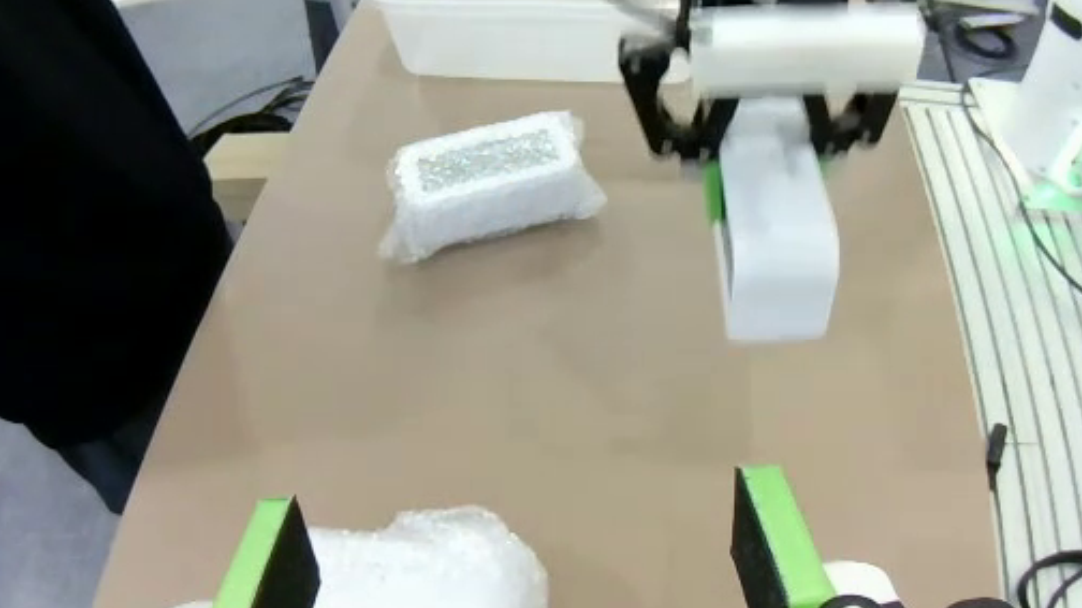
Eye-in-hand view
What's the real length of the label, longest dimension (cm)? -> 15.0
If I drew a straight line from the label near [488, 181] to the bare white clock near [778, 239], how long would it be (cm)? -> 30.0
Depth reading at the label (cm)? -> 58.8
